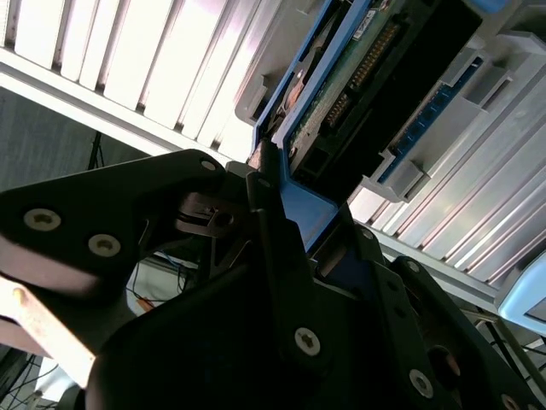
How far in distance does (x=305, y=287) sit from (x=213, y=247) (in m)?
0.043

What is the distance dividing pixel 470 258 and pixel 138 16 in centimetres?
45.1

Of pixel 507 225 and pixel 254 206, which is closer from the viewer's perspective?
pixel 254 206

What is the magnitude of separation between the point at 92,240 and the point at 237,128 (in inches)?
11.03

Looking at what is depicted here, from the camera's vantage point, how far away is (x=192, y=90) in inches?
12.56

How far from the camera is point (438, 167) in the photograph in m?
0.359

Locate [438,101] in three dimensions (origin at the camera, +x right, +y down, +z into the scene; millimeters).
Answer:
(150, -91, 302)

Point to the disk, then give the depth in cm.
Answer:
[368,77], 11.5 cm

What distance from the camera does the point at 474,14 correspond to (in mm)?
102

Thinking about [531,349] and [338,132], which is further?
[531,349]

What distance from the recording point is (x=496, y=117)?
1.090 ft

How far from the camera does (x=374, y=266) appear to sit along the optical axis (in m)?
0.103

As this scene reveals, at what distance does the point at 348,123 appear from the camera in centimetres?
12.2

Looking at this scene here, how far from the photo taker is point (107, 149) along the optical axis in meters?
1.210

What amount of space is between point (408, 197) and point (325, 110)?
0.250m

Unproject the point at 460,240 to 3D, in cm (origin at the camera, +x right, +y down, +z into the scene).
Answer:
(22.9, 4.6, 40.9)

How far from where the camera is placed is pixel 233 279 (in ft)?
0.269

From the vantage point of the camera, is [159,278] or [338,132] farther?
[159,278]
